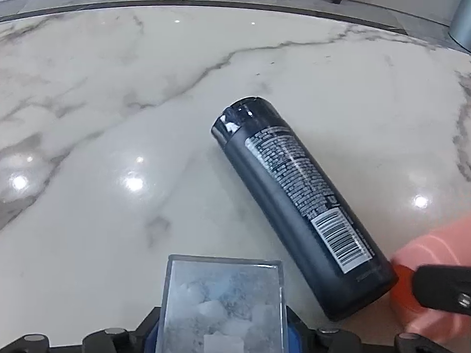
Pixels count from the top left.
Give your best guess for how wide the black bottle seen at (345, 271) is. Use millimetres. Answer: Approx. 37 millimetres
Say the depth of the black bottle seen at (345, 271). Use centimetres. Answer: Approx. 15.6 centimetres
